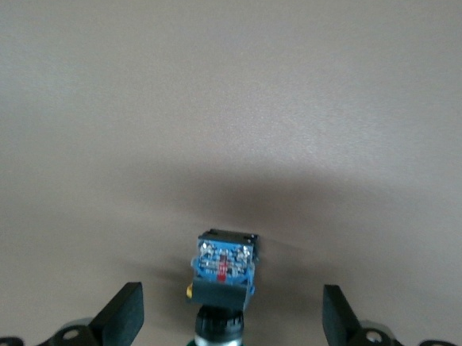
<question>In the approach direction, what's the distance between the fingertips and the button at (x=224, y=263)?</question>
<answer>~1.1 centimetres</answer>
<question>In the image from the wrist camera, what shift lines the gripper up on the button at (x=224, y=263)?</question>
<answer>0.7 centimetres to the left, then 1.2 centimetres up</answer>
